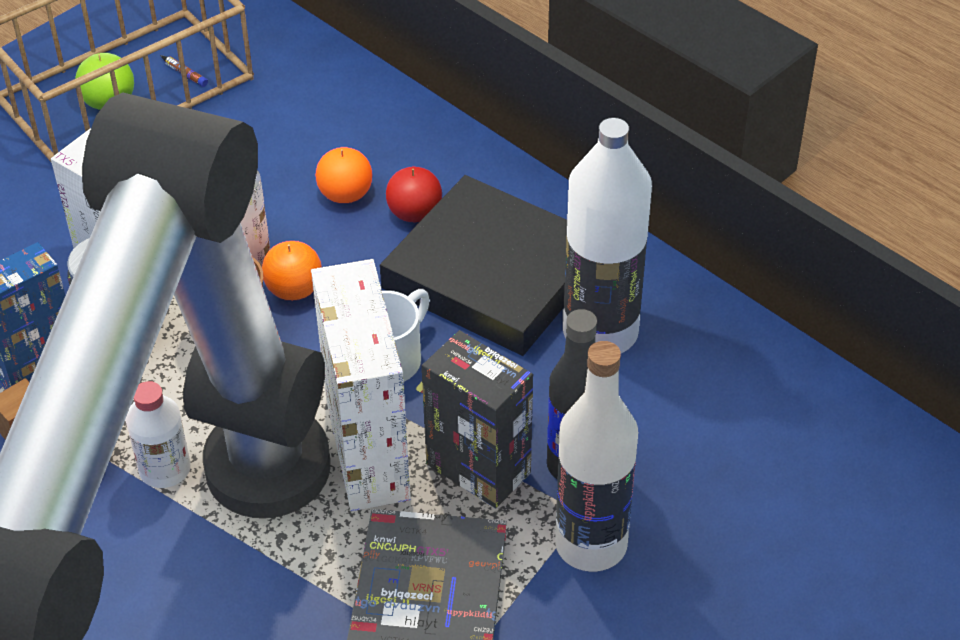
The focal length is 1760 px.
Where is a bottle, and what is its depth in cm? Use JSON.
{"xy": [608, 236], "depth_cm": 187.3}
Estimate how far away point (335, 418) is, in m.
1.86
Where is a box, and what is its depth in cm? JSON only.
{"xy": [485, 264], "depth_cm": 206.0}
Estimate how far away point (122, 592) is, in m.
1.81
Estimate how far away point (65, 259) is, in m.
2.13
